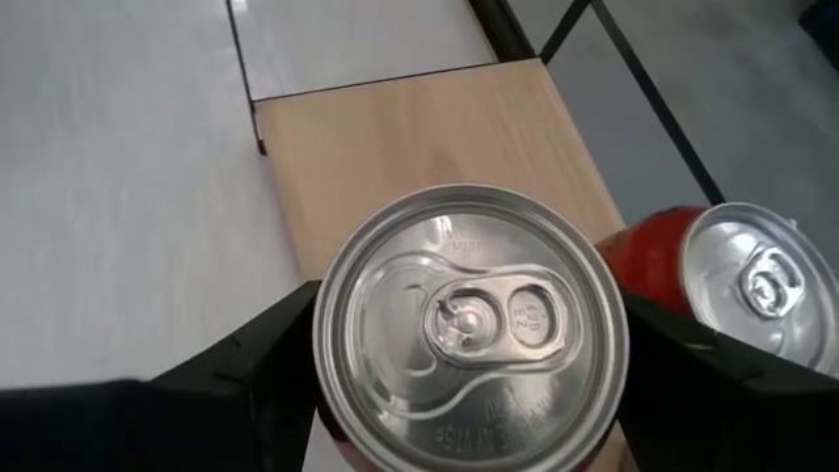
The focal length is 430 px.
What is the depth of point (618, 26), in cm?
163.2
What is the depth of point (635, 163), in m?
1.434
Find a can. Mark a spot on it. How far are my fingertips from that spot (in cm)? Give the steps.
Where the fingertips would meet: at (458, 306), depth ≈ 10.9 cm
Can: at (469, 333), depth ≈ 7.7 cm
Forward = object depth - fingertip depth = 7.7 - 10.9 = -3.2 cm
Right of the fingertips ≈ -0.1 cm
Down from the fingertips ≈ 0.0 cm
Distance = sqrt(forward^2 + right^2 + down^2) = sqrt((-3.2)^2 + (-0.1)^2 + 0.0^2) = 3.2 cm
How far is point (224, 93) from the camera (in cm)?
28.7
